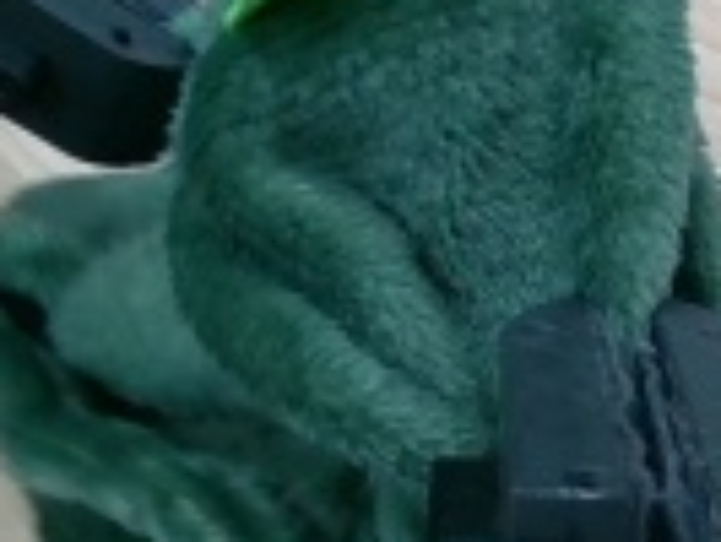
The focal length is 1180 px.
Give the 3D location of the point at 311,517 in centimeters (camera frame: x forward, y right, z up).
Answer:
(15.9, -0.6, -3.3)

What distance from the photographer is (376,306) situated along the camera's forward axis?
0.410ft

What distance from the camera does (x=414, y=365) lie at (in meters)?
0.122

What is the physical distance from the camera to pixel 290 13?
13.1 centimetres

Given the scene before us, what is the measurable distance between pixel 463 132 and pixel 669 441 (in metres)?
0.049

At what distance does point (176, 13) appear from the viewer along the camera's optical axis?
16.3 centimetres

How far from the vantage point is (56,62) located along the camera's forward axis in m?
0.158

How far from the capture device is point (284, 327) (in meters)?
0.132

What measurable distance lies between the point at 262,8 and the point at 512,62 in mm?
28

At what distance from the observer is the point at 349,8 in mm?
129

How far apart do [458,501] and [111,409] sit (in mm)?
97

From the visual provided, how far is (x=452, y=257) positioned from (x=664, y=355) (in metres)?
0.030

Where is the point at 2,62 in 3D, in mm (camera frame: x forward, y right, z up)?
(159, -45, 27)

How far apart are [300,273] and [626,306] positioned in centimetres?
3.7

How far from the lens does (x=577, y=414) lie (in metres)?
0.088

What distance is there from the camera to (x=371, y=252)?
127 millimetres

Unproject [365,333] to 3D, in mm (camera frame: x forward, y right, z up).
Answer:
(127, 1, -7)
